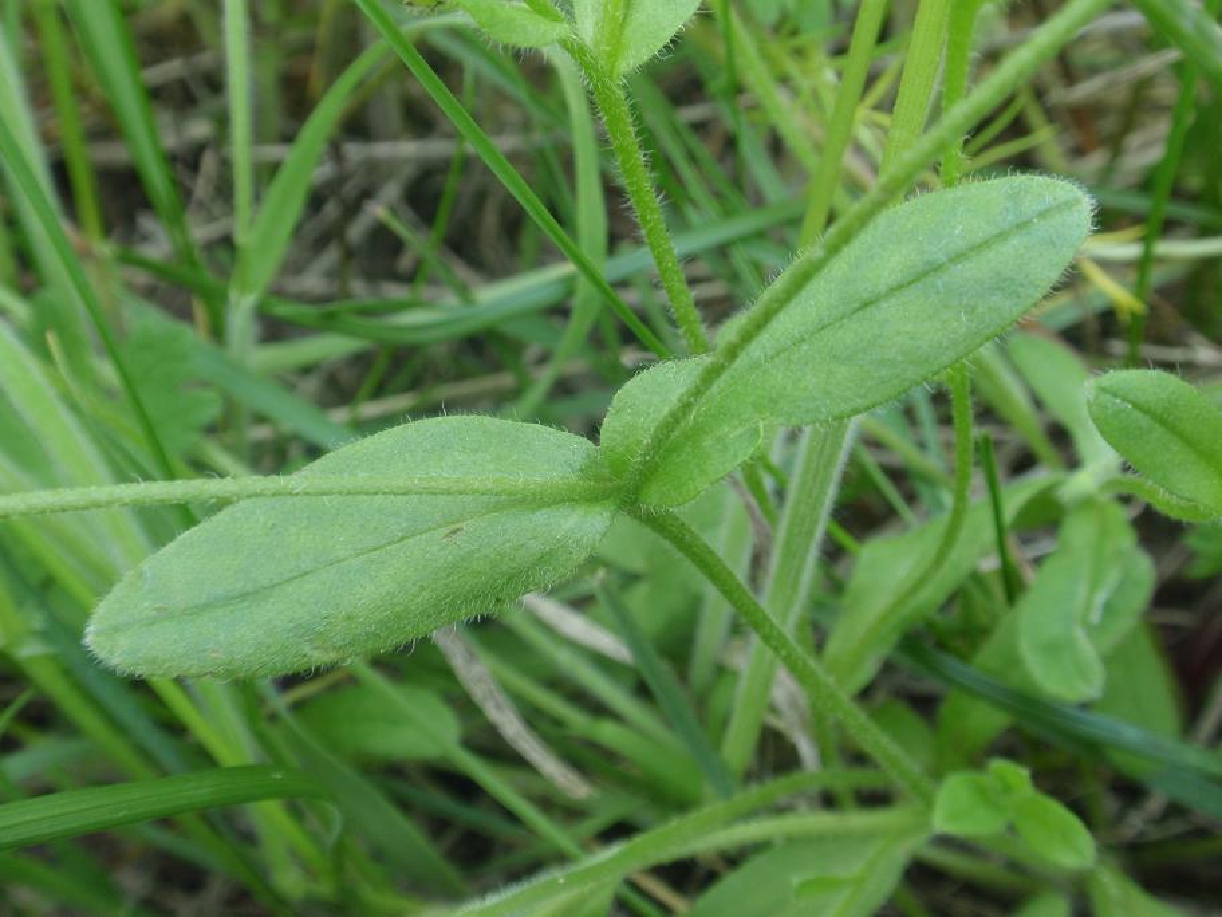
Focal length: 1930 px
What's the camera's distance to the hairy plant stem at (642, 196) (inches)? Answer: ~3.5 inches
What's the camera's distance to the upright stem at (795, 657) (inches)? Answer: ~3.8 inches
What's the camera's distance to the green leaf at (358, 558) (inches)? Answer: ~3.3 inches
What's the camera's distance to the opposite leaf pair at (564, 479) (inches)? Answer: ~3.4 inches
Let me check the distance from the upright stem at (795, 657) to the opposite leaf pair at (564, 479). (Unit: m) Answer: ~0.019 meters
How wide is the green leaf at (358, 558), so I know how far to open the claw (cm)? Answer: ~0.9 centimeters
